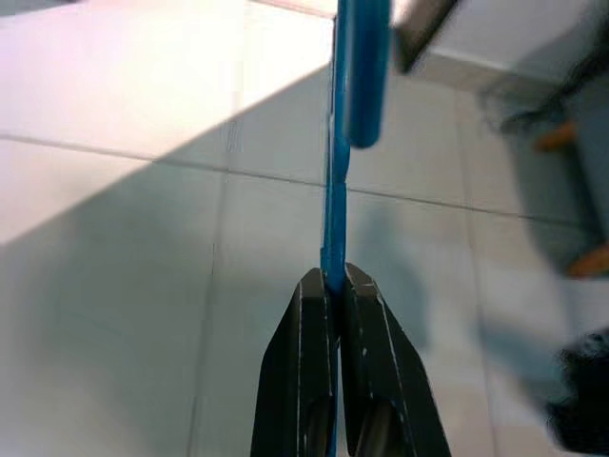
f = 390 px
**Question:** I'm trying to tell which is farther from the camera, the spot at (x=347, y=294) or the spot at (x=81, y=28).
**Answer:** the spot at (x=81, y=28)

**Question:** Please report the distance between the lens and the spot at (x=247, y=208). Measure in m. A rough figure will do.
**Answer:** 0.85 m

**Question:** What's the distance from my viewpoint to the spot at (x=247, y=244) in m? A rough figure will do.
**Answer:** 0.83 m

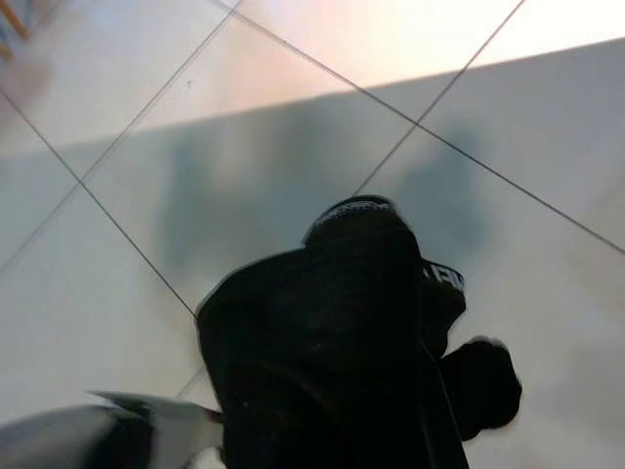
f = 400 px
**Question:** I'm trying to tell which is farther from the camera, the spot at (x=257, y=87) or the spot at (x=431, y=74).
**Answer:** the spot at (x=257, y=87)

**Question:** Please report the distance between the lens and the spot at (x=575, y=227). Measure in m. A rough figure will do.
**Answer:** 0.64 m

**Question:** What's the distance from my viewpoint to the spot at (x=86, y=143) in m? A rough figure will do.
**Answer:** 1.04 m

